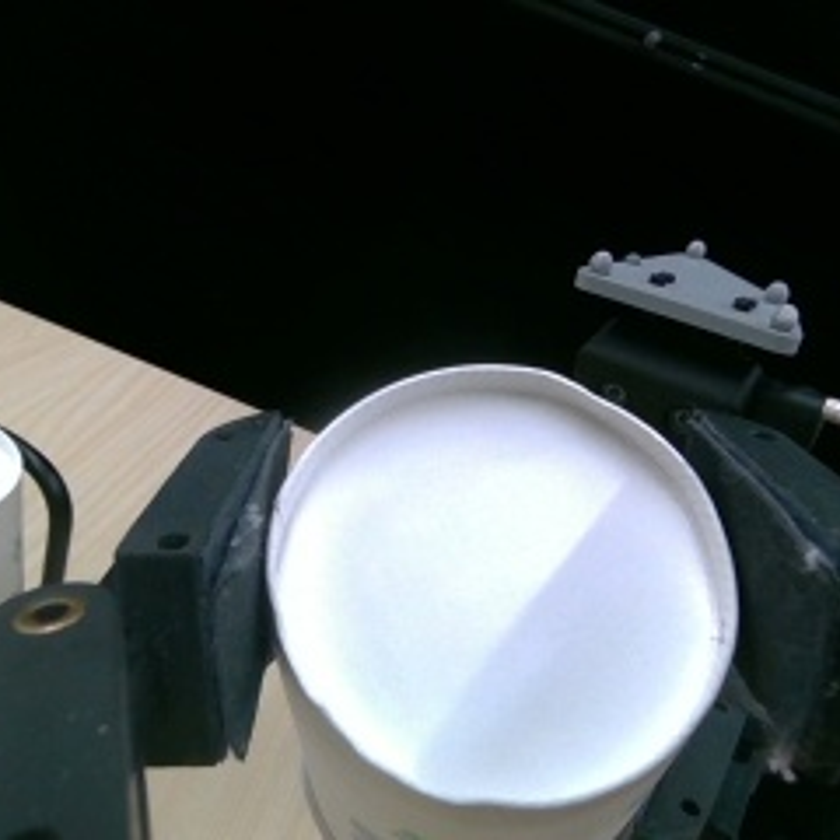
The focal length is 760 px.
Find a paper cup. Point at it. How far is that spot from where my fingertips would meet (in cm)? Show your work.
Where the fingertips would meet: at (478, 470), depth ≈ 11.4 cm
Paper cup: at (502, 593), depth ≈ 8.1 cm
Ahead = object depth − fingertip depth = 8.1 − 11.4 = -3.3 cm
Right of the fingertips ≈ 0.0 cm
Down from the fingertips ≈ 1.1 cm
Total distance = √(ahead² + right² + down²) = √((-3.3)² + 0.0² + 1.1²) = 3.5 cm
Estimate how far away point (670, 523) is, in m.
0.084
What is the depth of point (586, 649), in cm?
7.8
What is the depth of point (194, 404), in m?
0.535
